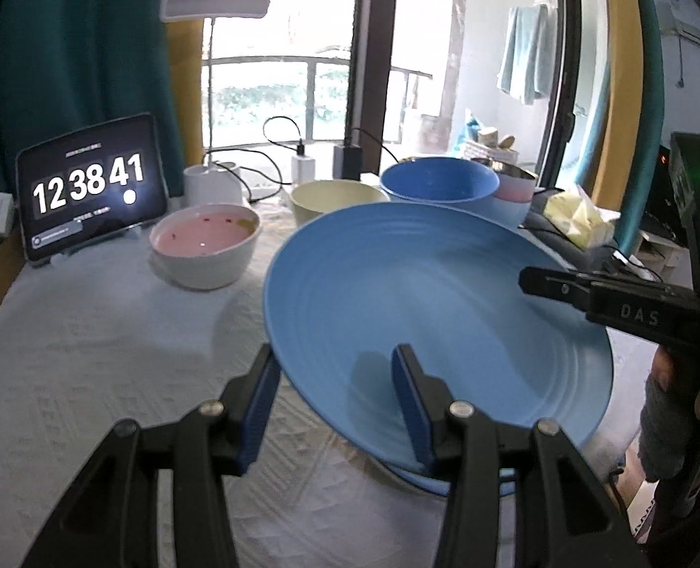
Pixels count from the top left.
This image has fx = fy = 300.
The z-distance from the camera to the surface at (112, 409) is 15.6 cm.
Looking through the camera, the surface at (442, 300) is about 17.6 cm away.
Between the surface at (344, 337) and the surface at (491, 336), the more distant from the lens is the surface at (491, 336).
